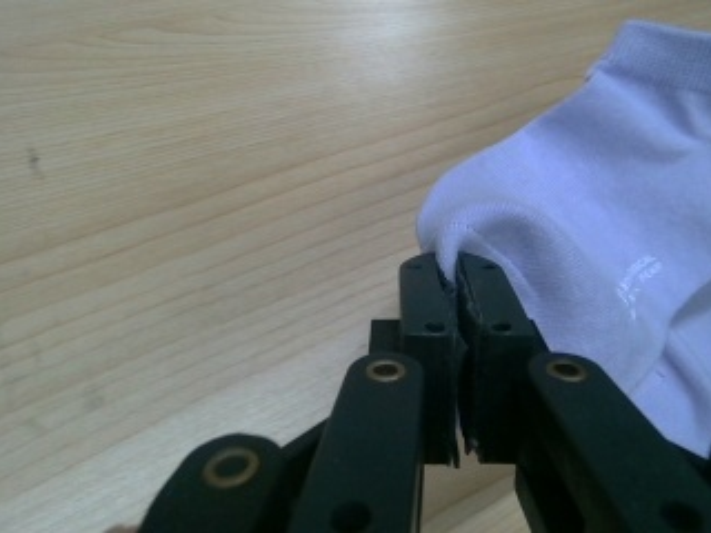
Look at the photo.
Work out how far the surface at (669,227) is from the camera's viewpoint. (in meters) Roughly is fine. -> 0.15 m
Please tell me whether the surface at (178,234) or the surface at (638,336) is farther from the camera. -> the surface at (178,234)
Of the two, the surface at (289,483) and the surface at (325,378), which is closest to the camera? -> the surface at (289,483)
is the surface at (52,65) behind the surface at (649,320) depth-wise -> yes
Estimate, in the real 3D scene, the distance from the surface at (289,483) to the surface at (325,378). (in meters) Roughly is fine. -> 0.10 m
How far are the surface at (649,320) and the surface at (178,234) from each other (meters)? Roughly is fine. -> 0.16 m
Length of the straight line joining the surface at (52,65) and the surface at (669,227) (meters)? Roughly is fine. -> 0.25 m
